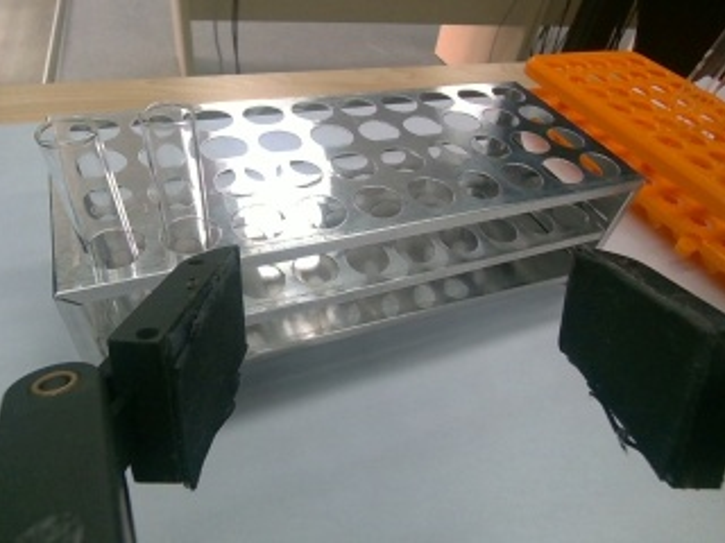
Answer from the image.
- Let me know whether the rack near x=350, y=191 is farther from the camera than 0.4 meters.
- No
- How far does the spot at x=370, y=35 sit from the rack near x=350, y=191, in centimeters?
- 235.1 centimeters
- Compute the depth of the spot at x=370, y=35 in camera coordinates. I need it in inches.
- 89.9 inches
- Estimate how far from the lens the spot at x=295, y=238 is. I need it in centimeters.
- 16.8 centimeters
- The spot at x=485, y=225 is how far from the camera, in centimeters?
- 23.2 centimeters
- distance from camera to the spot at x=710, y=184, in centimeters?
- 28.4 centimeters
